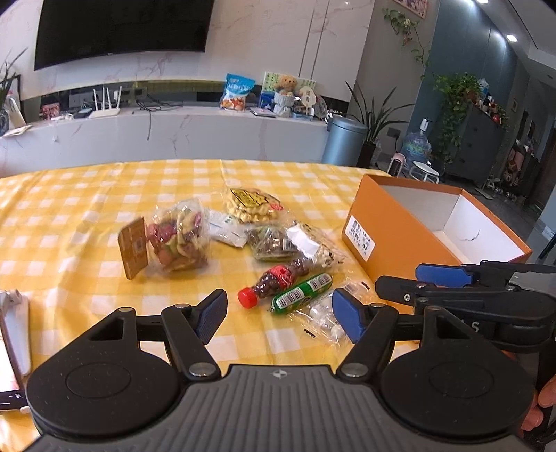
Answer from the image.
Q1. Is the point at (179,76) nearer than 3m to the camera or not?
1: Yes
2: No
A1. 1: Yes

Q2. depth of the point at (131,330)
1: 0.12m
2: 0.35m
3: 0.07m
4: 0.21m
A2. 3: 0.07m

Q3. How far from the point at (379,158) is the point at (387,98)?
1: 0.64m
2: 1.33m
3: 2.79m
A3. 1: 0.64m

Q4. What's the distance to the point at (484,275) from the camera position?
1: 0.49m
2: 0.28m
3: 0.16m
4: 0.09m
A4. 3: 0.16m

